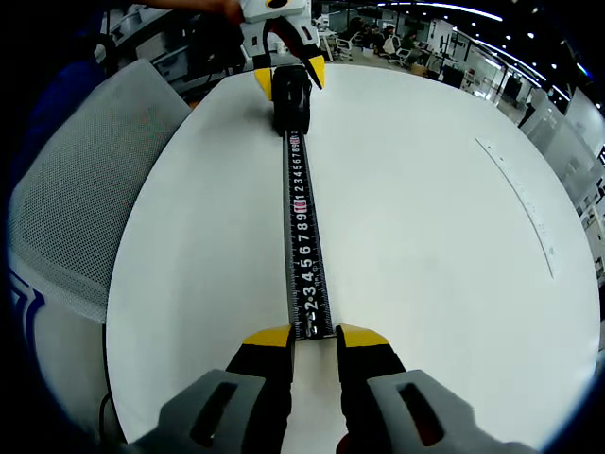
- which one closer to camera, the spot at pixel (290, 94) or the spot at pixel (304, 228)? Reply in plain English.
- The spot at pixel (304, 228) is closer.
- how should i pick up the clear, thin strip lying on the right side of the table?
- slide it gently to the table's edge so it overhangs a bit, then pinch it by its flat faces.
- Quick one: the spot at pixel (435, 328) or the spot at pixel (201, 205), which is farther out from the camera? Reply in plain English.
- The more distant is the spot at pixel (201, 205).
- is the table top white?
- yes, the table top is white.
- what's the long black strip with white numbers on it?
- it's the pulled-out blade of a tape measure.
